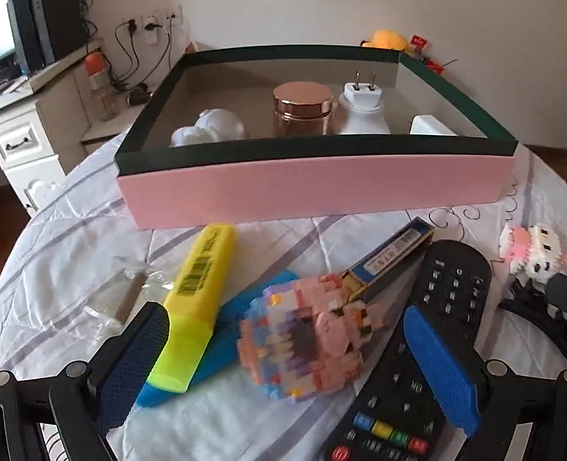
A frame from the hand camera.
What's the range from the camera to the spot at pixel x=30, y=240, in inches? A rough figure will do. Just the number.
7

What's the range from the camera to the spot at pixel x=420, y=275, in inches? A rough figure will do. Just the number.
6

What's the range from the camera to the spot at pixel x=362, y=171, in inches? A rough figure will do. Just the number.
7

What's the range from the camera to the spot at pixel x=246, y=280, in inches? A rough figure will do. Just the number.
6

